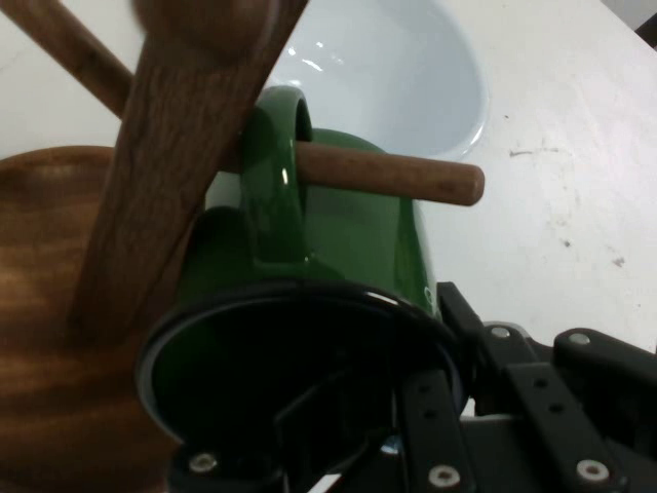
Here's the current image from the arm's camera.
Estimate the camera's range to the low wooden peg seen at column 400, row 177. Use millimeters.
156 millimeters.

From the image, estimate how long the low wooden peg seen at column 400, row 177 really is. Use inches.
1.9 inches.

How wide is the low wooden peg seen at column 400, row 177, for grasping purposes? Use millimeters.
10 millimeters.

